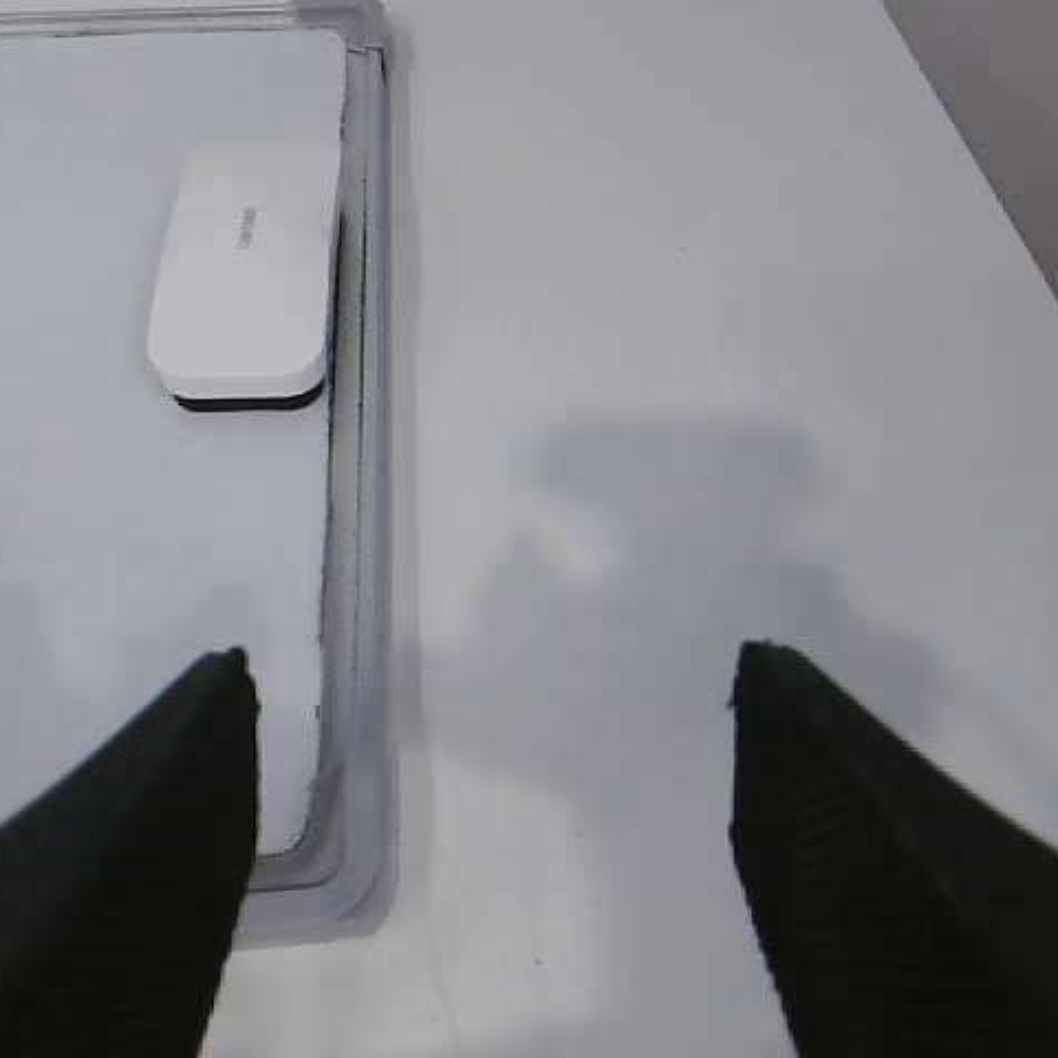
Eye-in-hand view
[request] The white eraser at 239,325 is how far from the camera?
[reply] 14.7in
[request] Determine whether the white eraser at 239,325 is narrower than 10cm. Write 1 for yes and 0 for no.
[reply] 1
